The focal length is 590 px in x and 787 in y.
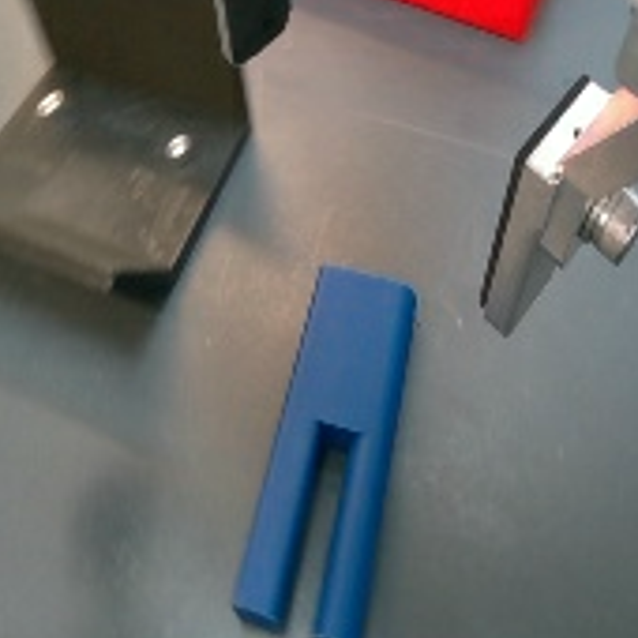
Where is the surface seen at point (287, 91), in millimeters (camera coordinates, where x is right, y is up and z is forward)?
(-17, 89, 301)

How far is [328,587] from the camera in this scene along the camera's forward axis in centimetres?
18.2

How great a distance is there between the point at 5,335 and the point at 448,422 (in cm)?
18.3

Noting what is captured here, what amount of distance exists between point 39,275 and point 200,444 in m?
0.102

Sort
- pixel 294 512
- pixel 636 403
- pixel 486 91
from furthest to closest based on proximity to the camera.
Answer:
1. pixel 486 91
2. pixel 636 403
3. pixel 294 512

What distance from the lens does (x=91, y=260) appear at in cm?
21.9

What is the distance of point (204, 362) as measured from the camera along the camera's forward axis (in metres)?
0.236

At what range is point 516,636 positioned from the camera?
0.184m

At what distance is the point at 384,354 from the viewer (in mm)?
213

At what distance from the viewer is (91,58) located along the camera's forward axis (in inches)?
11.69

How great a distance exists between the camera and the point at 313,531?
20.3 cm

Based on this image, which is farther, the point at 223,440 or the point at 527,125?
the point at 527,125

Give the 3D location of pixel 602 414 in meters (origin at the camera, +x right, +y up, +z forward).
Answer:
(0.104, -0.026, 0.212)

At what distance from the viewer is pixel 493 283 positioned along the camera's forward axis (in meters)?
0.121

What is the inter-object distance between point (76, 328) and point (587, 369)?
0.672 ft

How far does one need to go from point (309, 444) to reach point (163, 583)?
5.9 cm

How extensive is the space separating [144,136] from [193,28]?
0.051 meters

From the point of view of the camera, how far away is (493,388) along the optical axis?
0.220 meters

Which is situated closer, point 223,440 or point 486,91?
point 223,440

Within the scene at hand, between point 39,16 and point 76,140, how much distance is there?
55 mm

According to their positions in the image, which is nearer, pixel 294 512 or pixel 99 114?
pixel 294 512

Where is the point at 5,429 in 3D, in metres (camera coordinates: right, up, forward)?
(-0.120, -0.031, 0.230)

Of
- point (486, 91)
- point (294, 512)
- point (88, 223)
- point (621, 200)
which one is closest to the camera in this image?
point (621, 200)
